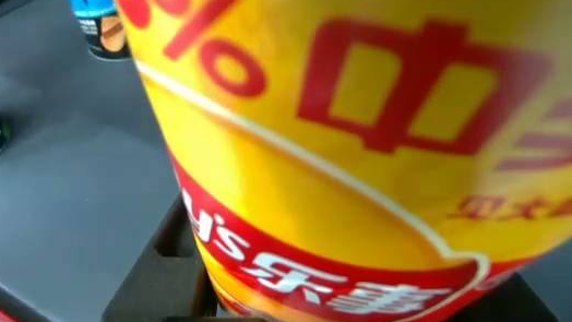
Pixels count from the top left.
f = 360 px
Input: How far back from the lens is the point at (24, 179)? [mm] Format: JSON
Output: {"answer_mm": 266}
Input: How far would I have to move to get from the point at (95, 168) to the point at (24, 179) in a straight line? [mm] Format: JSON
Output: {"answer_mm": 49}
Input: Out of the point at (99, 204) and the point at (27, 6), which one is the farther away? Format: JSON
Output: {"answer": "point at (27, 6)"}
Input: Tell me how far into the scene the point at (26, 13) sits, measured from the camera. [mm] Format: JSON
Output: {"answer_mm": 403}
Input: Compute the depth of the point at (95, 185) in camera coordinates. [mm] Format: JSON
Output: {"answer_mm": 267}
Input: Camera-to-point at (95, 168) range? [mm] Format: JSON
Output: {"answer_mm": 276}
